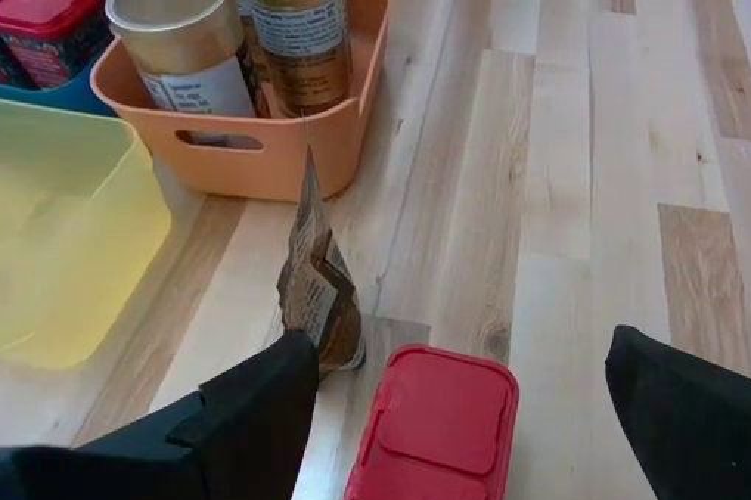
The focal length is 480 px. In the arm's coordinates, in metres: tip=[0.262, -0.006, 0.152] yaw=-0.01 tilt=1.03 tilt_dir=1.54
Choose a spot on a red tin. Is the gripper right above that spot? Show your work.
Red tin: pixel (431, 441)
Going straight down, the gripper lands at: (445, 440)
Gap right in the image ~ -0.004 m
Gap up in the image ~ -0.001 m
Image right, in the arm's axes = (cos(yaw), sin(yaw)) = (cos(-0.01), sin(-0.01)) = (1.000, -0.010)
Image up, in the arm's axes = (-sin(yaw), cos(yaw)) = (0.010, 1.000)
Move = gap right * image right + gap up * image up = -0.004 * (1.000, -0.010) + (-0.001) * (0.010, 1.000) = (-0.004, -0.001) m
Goal = tip + move = (0.262, -0.006) + (-0.004, -0.001) = (0.258, -0.007) m
Length of the move = sqrt((-0.004)**2 + (-0.001)**2) = 0.004 m
Lined up (within 0.02 m)? 0.004 < 0.02, so yes
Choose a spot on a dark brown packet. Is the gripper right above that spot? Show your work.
Dark brown packet: pixel (315, 288)
Going straight down, the gripper lands at: (445, 440)
Gap right in the image ~ -0.053 m
Gap up in the image ~ 0.069 m
Image right, in the arm's axes = (cos(yaw), sin(yaw)) = (cos(-0.01), sin(-0.01)) = (1.000, -0.010)
Image up, in the arm's axes = (-sin(yaw), cos(yaw)) = (0.010, 1.000)
Move = gap right * image right + gap up * image up = -0.053 * (1.000, -0.010) + 0.069 * (0.010, 1.000) = (-0.052, 0.070) m
Goal = tip + move = (0.262, -0.006) + (-0.052, 0.070) = (0.210, 0.064) m
Length of the move = sqrt((-0.052)**2 + 0.070**2) = 0.087 m
Lined up (within 0.02 m)? 0.087 >= 0.02, so no
